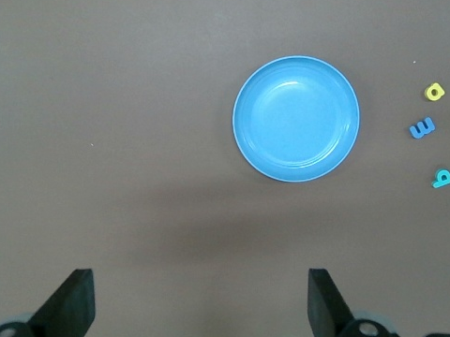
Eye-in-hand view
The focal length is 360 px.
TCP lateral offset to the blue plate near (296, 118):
Right: 124 millimetres.
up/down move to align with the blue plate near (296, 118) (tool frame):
Up: 60 millimetres.
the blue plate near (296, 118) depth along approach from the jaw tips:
424 millimetres.
